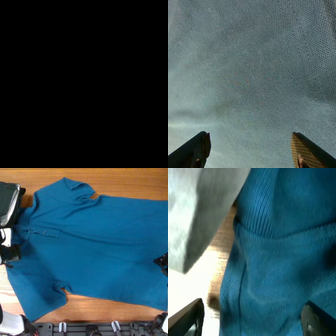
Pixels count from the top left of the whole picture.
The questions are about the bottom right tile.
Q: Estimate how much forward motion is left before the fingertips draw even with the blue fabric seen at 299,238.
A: The blue fabric seen at 299,238 is 1.1 centimetres ahead.
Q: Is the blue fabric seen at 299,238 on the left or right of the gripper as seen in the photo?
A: Looks like right.
